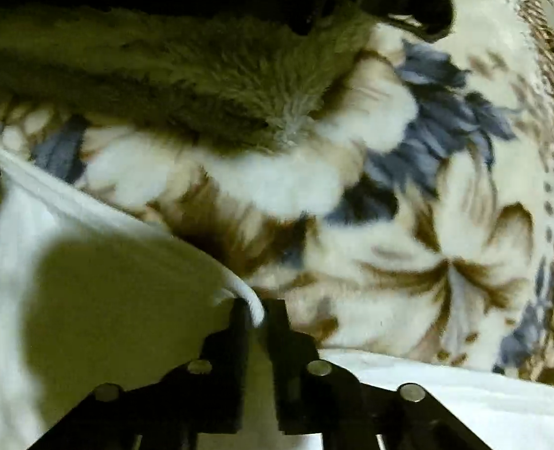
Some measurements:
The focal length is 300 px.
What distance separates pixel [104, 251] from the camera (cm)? The camera depth at pixel [104, 251] is 11.0 centimeters.
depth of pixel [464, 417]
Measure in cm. The distance between the lens and pixel [464, 417] is 10.6 centimeters.
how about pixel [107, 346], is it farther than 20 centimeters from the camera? No.
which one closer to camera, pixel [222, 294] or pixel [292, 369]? Comparing pixel [222, 294] and pixel [292, 369], the smaller distance from the camera belongs to pixel [292, 369].
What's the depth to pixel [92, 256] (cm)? The camera's distance to pixel [92, 256] comes out to 11.0 centimeters.
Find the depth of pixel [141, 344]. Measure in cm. From the viewpoint of this photo, pixel [141, 344] is 10.6 centimeters away.
